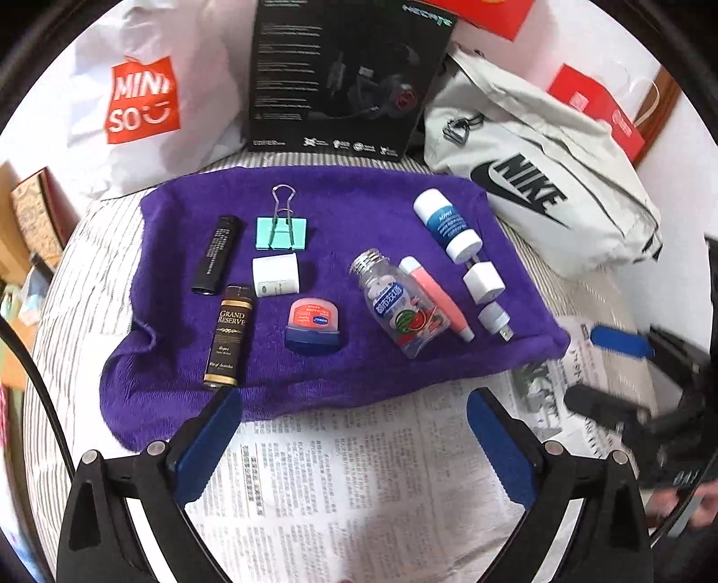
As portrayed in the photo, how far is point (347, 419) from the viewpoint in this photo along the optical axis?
0.17m

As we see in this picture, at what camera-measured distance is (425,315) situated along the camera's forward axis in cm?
18.0

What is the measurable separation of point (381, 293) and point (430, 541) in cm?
18.5

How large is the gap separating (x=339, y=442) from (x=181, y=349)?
0.416 ft

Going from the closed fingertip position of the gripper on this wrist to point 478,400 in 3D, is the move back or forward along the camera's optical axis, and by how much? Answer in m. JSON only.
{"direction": "back", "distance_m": 0.031}

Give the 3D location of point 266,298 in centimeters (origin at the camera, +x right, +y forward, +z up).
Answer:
(-6.7, 20.0, 1.0)

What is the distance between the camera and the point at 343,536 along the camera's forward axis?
0.438 ft

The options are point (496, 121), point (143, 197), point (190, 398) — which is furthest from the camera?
point (496, 121)

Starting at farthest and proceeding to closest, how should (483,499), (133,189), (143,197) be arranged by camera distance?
(133,189), (143,197), (483,499)

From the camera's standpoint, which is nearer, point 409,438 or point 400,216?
point 409,438

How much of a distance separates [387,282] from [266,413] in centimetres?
11.7

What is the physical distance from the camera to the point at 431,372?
0.17m

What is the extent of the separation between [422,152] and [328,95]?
0.17m

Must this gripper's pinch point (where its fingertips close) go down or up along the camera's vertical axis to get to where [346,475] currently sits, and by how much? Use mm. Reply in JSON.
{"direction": "down", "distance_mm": 72}

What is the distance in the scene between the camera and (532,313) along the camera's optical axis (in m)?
0.22

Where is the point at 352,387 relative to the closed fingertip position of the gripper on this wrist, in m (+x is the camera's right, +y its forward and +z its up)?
(-0.002, 0.024, -0.009)

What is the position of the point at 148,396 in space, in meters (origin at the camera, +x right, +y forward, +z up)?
(-0.118, 0.119, -0.048)

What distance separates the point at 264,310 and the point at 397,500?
6.49 inches

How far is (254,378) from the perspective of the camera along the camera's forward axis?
170mm

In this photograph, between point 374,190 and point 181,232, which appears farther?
point 374,190

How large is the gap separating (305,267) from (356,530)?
0.656ft

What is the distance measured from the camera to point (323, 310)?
18.4 cm

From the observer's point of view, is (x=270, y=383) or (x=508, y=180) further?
(x=508, y=180)

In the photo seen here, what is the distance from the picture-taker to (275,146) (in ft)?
0.96

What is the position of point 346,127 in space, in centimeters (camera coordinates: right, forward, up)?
(-1.0, 28.4, 22.7)

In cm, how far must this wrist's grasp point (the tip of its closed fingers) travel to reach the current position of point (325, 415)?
5.9

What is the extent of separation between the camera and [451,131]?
0.908 ft
